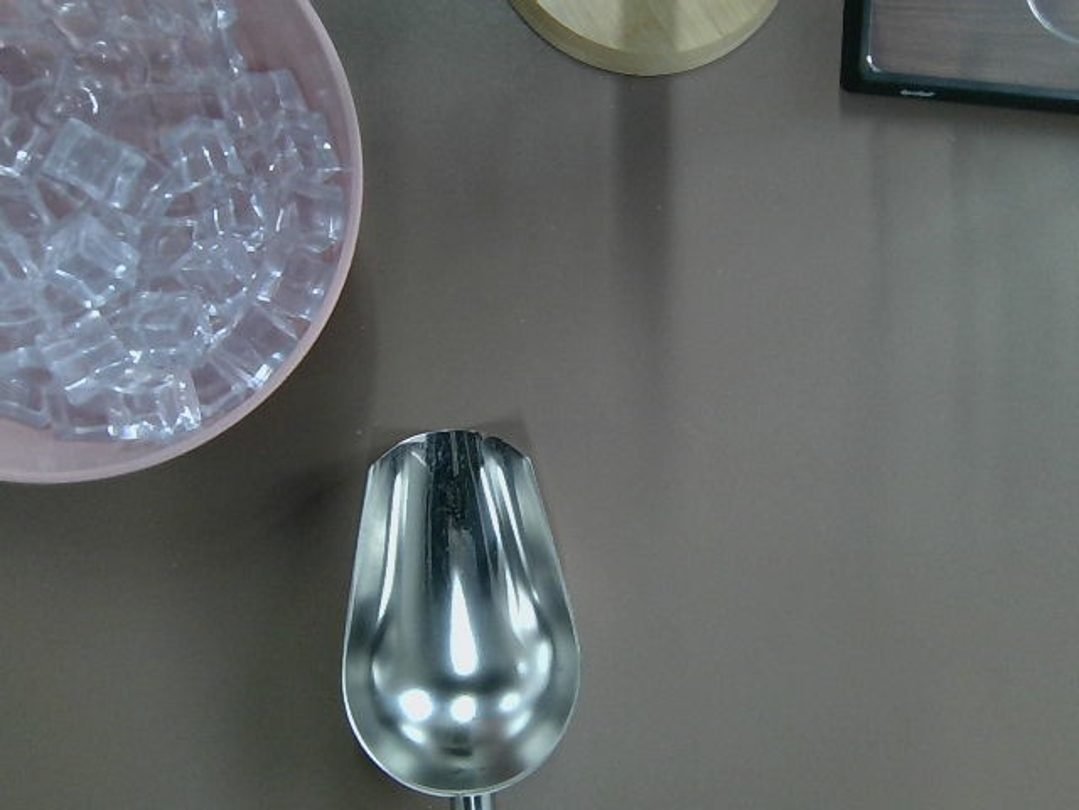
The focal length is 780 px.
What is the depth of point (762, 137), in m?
0.369
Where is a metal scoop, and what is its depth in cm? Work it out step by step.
Position in the image: (462, 653)
Edges: (348, 620), (572, 620)
Span in pixels = 572 - 348 = 224 px
Real span ≈ 9.3 cm
Distance from the camera = focal length × real span / span in pixels = 780 × 9.3 / 224 = 32.4 cm
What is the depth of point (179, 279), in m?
0.289
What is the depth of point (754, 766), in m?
0.378
